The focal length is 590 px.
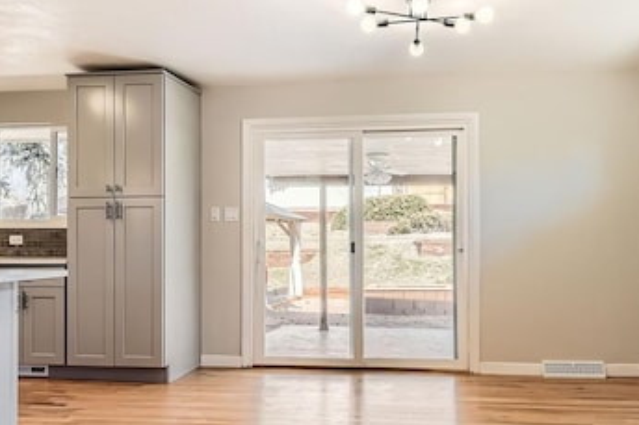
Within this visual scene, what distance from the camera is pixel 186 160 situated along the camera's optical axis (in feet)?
16.0

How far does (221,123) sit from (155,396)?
2243mm

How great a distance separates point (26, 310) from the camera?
4755 millimetres

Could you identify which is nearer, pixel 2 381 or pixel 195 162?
pixel 2 381

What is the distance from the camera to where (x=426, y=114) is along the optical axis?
4.68 m

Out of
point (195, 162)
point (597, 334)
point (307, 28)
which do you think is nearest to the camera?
point (307, 28)

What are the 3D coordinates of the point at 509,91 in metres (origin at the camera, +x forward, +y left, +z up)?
(4.55, -1.50, 0.94)

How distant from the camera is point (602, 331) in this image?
428 centimetres

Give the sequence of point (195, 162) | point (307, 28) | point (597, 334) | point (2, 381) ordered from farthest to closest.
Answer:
1. point (195, 162)
2. point (597, 334)
3. point (307, 28)
4. point (2, 381)

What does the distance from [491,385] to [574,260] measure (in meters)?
1.16

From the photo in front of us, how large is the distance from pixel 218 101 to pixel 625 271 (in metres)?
3.54

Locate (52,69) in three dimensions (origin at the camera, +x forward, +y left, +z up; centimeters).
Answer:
(473, 196, 105)

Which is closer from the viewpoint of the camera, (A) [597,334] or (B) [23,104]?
(A) [597,334]

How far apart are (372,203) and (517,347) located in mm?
1624

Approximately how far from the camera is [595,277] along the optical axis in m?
4.31

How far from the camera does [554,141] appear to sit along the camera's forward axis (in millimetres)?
4448

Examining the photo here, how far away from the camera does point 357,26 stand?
359 cm

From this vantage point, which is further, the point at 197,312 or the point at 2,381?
the point at 197,312

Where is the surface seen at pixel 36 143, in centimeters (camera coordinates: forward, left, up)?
(560, 247, 59)

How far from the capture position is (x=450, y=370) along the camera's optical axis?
4563 mm

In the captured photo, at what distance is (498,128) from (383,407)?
2.32 metres

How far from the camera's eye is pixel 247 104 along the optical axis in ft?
16.6

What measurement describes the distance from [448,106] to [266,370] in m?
2.57
